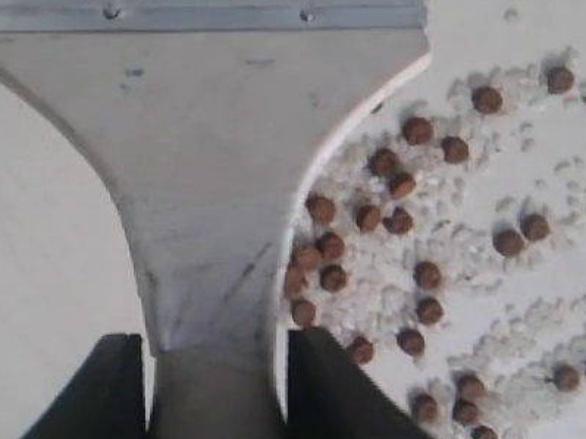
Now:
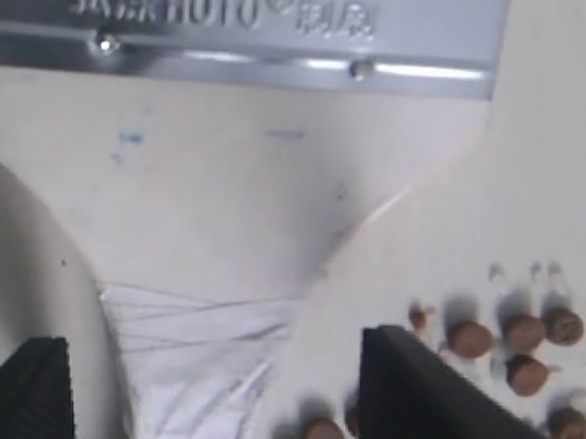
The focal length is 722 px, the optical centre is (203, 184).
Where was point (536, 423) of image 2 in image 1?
[392, 135]
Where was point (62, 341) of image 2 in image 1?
on the gripper
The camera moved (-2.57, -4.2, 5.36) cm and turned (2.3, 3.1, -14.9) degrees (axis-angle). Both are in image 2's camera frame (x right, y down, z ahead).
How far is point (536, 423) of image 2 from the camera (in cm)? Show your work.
In image 1: (392, 135)
Lens distortion: small
Corrected for the turn = (392, 135) rotated by (-2.3, -3.1, 14.9) degrees = (354, 209)
Shift in y = 209 - 423 = -214 px
Pixels from centre = 209 - 184 = 25 px
Depth = (focal length · move down - pixels from centre · move ahead) / shift = (722 · (-4.2) - 25 · 5.36) / (-214) = (-3032.4 - 134) / (-214) = -3166.4 / (-214) = 14.8 cm
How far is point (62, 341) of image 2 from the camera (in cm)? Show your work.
In image 1: it moves with the camera, so can't triangulate
Estimated depth ≈ 11.4 cm
